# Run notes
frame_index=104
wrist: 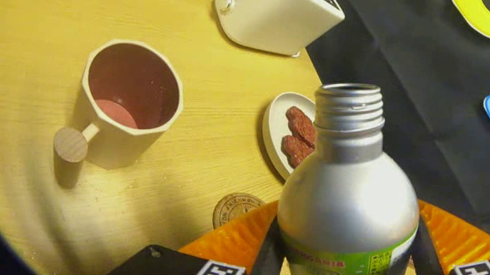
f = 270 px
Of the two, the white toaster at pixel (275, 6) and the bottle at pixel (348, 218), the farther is the white toaster.
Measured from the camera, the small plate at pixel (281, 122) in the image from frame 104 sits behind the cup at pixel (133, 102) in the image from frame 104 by 0.171 meters.
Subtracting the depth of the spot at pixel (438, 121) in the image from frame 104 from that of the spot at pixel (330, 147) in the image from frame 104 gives -0.452 meters.
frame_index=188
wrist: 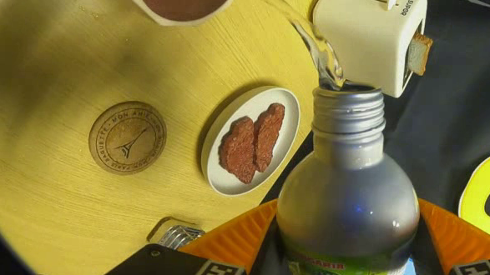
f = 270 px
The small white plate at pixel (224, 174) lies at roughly 0.430 meters from the camera.
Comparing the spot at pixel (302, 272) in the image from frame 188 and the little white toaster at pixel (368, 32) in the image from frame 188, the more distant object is the little white toaster at pixel (368, 32) in the image from frame 188.
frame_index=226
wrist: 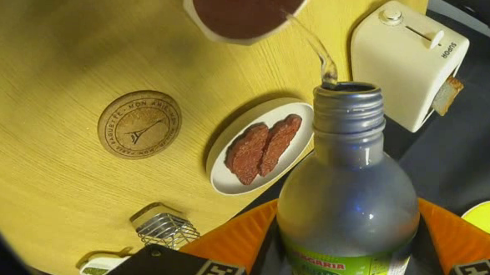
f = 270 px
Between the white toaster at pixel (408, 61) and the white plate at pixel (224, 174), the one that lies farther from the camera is the white plate.
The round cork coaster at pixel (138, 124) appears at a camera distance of 0.273 meters.
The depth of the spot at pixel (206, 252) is 0.106 meters.
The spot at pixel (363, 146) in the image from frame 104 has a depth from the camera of 0.092 meters.
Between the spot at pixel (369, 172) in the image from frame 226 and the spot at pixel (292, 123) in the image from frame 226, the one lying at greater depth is the spot at pixel (292, 123) in the image from frame 226.
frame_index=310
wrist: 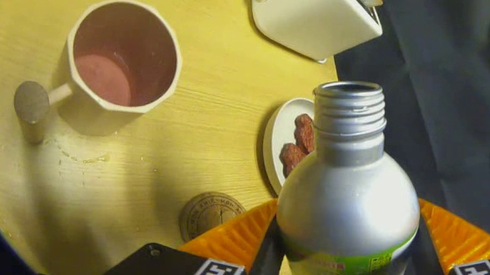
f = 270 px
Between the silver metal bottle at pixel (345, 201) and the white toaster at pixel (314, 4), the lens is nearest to the silver metal bottle.
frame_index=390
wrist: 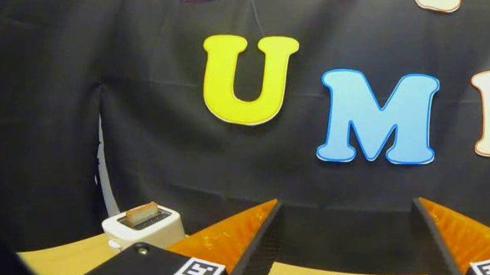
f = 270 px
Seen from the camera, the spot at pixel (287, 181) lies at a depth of 0.777 meters.
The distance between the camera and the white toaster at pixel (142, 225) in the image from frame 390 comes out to 0.614 meters.
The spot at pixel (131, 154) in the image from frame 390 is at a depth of 1.033 meters.
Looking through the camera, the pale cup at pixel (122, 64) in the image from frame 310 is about 0.223 meters away.
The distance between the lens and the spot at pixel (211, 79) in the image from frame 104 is 0.393 meters.
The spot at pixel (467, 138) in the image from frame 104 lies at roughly 0.510 meters from the camera.
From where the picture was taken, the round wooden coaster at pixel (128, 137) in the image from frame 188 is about 0.279 meters away.
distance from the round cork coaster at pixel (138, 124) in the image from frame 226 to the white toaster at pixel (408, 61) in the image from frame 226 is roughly 0.351 meters
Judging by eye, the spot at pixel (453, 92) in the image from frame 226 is 0.333 meters from the camera.
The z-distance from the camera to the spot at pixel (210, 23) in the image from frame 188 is 0.284 meters.
